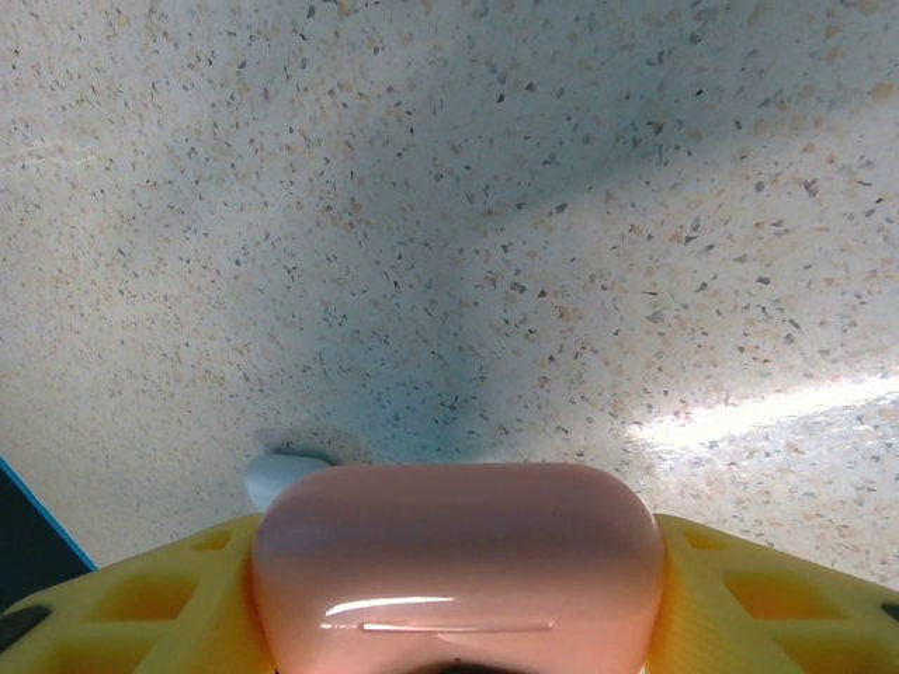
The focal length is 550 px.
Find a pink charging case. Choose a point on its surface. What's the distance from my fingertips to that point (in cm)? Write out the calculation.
Where the fingertips would meet: pixel (459, 546), depth ~ 9.3 cm
Pink charging case: pixel (395, 569), depth ~ 7.0 cm
Ahead = object depth - fingertip depth = 7.0 - 9.3 = -2.3 cm
Right of the fingertips ~ -0.9 cm
Down from the fingertips ~ -0.6 cm
Total distance = sqrt(ahead**2 + right**2 + down**2) = sqrt((-2.3)**2 + (-0.9)**2 + (-0.6)**2) = 2.5 cm
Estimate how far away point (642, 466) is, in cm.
17.5
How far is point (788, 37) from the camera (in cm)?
10.8
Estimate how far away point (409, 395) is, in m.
0.211
